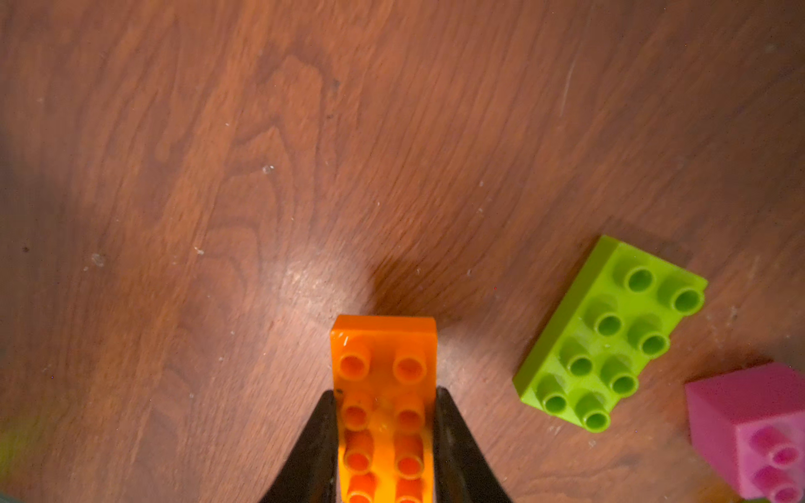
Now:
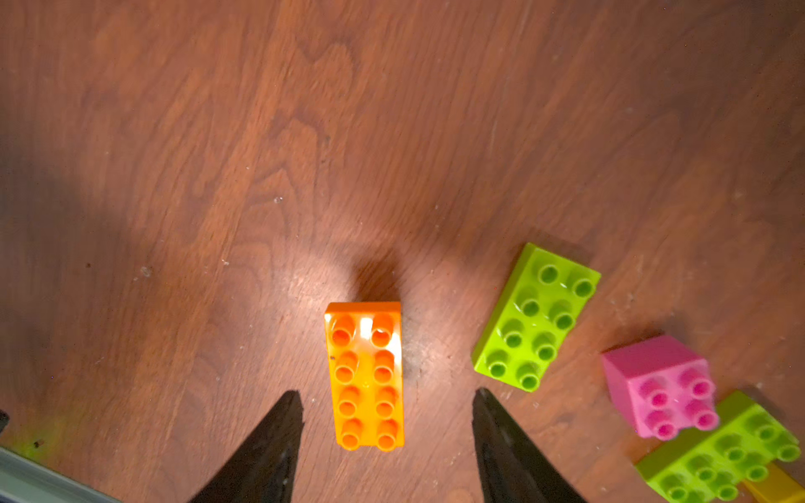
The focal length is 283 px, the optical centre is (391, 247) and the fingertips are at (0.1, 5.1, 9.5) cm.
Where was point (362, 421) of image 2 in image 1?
[376, 477]
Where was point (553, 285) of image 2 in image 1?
[644, 294]
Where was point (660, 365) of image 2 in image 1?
[782, 408]
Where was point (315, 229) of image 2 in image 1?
[316, 210]
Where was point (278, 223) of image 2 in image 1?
[268, 201]
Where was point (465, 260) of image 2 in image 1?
[514, 256]
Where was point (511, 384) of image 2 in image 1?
[568, 420]
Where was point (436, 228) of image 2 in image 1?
[479, 213]
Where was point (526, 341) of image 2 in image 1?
[595, 366]
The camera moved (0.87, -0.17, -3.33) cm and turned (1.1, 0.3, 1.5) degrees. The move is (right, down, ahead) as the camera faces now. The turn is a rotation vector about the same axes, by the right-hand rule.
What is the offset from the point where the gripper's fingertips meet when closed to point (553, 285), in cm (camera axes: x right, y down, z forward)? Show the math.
In image 1: (644, 294)
Lens distortion: small
Without the rotation = (644, 294) rotated by (-1.1, -0.3, -1.5) degrees = (643, 293)
Shift in x = 643 - 553 = 90 px
Pixels from centre = 643 - 391 = 252 px
Depth = (focal length · move right - pixels from centre · move ahead) / shift = (283 · 0.87 - 252 · (-3.33)) / 90 = (246.21 - (-839.16)) / 90 = 1085.37 / 90 = 12.1 cm
Right of the camera = (x - centre x) · depth / focal length = (553 - 391) · 12.1 / 283 = 6.9 cm
Down from the camera = (y - centre y) · depth / focal length = (285 - 247) · 12.1 / 283 = 1.6 cm
From the fingertips = (right, down, depth) - fingertips = (6.9, 1.6, 12.1) - (0.1, 5.1, 9.5) = (6.8, -3.5, 2.6) cm
Between the fingers? no
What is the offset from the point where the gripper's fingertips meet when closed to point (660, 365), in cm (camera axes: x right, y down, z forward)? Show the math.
In image 1: (782, 408)
Lens distortion: small
Without the rotation = (782, 408) rotated by (-1.1, -0.3, -1.5) degrees = (786, 404)
Shift in x = 786 - 660 = 126 px
Pixels from centre = 786 - 391 = 395 px
Depth = (focal length · move right - pixels from centre · move ahead) / shift = (283 · 0.87 - 395 · (-3.33)) / 126 = (246.21 - (-1315.35)) / 126 = 1561.56 / 126 = 12.4 cm
Right of the camera ≈ 11.9 cm
Down from the camera ≈ 4.9 cm
From the fingertips = (right, down, depth) - fingertips = (11.9, 4.9, 12.4) - (0.1, 5.1, 9.5) = (11.8, -0.2, 2.9) cm
Between the fingers? no
